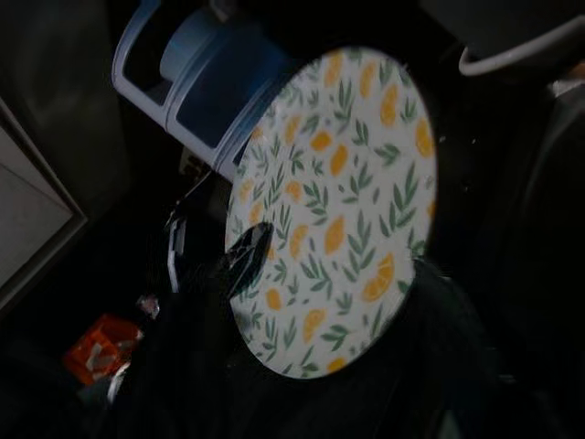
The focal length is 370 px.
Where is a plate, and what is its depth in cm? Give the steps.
Pixel: (338, 168)
Endpoints: (289, 376), (370, 50)
Apparent size = √((370 − 289)² + (376 − 50)²) = 336 px
Actual size ≈ 18.3 cm
Depth = focal length × actual size ÷ apparent size = 370 × 18.3 ÷ 336 = 20.2 cm
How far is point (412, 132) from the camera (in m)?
0.165
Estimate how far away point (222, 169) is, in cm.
58.3
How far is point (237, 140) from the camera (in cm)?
55.4
